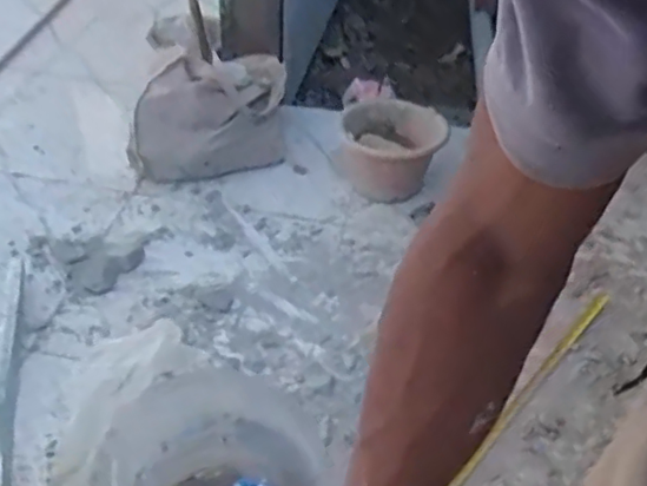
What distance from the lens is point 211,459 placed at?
101.4cm

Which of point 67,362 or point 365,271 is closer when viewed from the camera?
point 67,362

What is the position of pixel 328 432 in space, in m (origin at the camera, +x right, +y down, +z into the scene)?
(0.008, 0.314, 1.169)

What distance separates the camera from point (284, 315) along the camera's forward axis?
1.384 meters

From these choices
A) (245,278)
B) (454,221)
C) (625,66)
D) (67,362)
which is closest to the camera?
(625,66)

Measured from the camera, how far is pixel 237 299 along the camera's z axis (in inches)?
55.02

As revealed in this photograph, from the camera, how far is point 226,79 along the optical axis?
167.8 centimetres

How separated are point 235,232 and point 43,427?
594mm

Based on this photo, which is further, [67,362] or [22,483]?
[67,362]

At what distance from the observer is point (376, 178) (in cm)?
155.8

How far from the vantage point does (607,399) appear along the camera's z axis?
4.284 ft

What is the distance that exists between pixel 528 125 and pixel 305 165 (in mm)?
1494

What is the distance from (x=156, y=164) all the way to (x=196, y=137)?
114mm

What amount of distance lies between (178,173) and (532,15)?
144.7cm

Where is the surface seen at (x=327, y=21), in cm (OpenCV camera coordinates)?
(1.4, -89.2, 283.9)

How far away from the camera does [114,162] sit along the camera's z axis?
172.9 centimetres

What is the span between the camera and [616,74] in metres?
0.252

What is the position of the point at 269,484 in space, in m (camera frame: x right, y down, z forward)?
(-0.077, 0.341, 0.992)

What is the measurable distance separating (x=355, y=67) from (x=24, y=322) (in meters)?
1.975

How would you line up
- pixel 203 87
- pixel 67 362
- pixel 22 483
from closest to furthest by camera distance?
1. pixel 22 483
2. pixel 67 362
3. pixel 203 87

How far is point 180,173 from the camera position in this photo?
164.9 centimetres

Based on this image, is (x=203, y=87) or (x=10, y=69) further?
(x=10, y=69)

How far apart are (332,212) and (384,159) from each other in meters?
0.187
